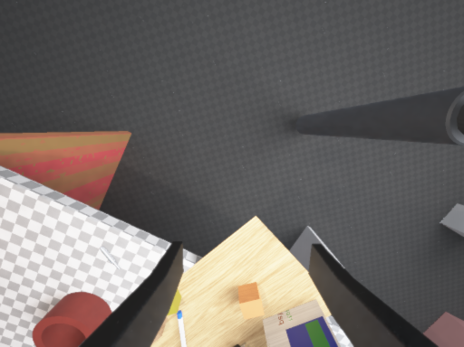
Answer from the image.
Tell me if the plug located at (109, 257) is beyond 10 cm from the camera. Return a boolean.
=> True
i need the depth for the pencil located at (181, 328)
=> Roughly 36.7 cm.
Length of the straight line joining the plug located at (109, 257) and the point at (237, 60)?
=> approx 84.2 cm
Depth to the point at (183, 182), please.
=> Looks like 92.8 cm.
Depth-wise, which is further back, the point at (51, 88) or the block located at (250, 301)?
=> The point at (51, 88), I'd say.
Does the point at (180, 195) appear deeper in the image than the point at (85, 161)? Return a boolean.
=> True
